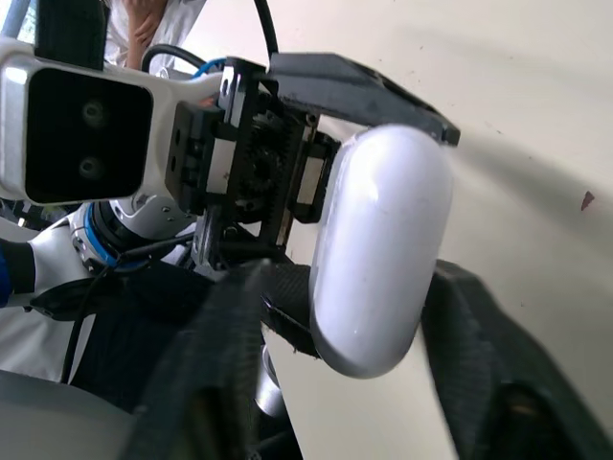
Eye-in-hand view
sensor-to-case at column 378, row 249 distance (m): 0.068
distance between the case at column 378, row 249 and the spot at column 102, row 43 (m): 0.120
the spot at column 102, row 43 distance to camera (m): 0.125
